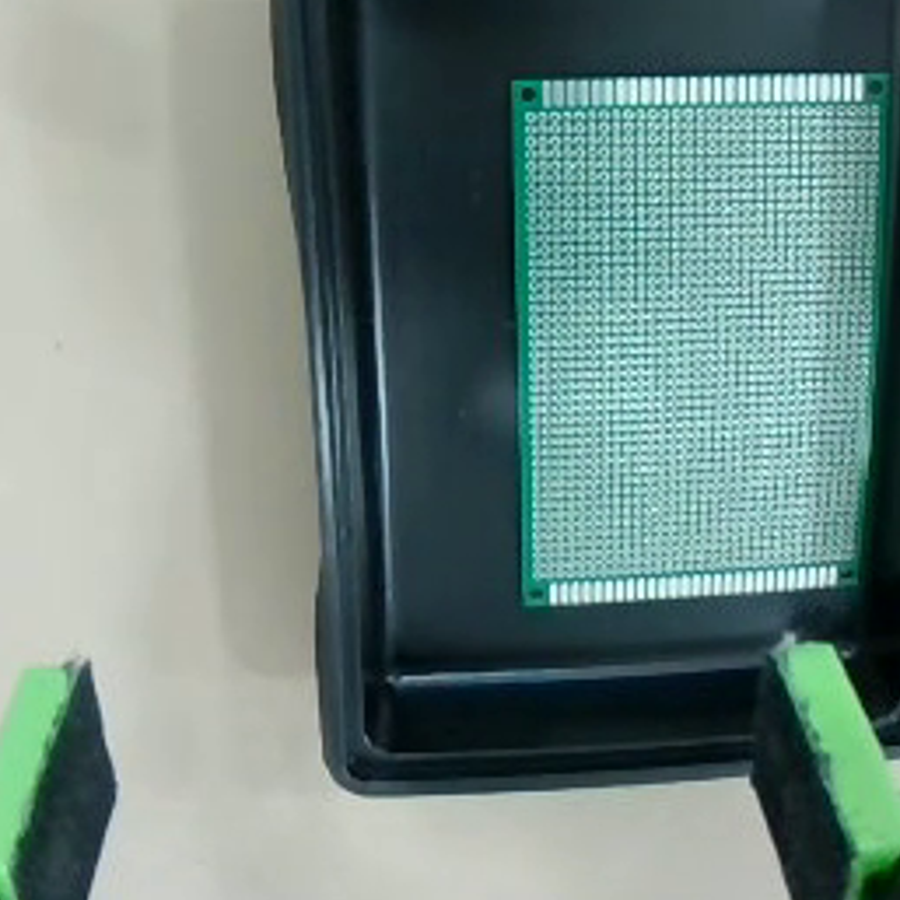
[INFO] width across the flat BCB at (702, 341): 7.9 cm
